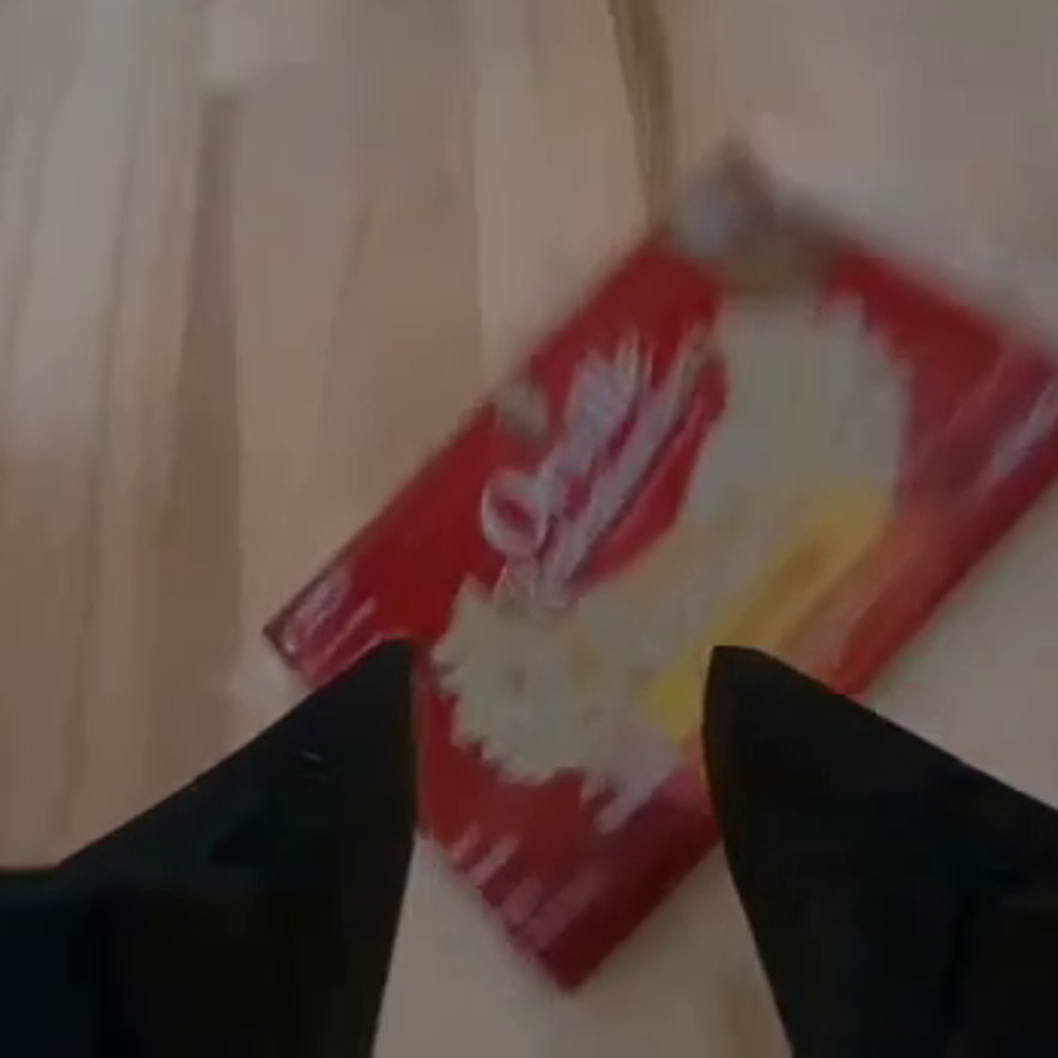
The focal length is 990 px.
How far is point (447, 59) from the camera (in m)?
0.30
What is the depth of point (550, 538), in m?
0.22
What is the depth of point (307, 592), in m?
0.24
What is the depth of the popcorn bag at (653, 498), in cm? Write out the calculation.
Physical size ≈ 10.4 cm
Opposite edges: (522, 371), (853, 692)
Size in the image = √((853 − 522)² + (692 − 371)²) = 461 px
Distance = focal length × physical size ÷ size in the image = 990 × 10.4 ÷ 461 = 22.3 cm
